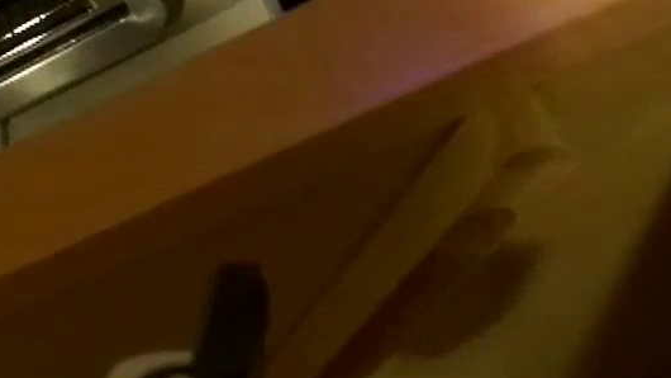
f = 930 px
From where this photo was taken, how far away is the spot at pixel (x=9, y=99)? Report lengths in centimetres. 63.3 cm
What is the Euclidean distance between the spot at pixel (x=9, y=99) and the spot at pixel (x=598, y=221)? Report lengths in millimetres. 463 mm
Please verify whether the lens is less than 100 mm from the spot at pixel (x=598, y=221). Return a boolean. false
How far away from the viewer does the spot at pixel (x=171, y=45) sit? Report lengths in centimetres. 70.1 cm
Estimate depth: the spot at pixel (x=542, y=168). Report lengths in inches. 9.3 in
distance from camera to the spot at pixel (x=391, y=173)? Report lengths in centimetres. 24.5 cm
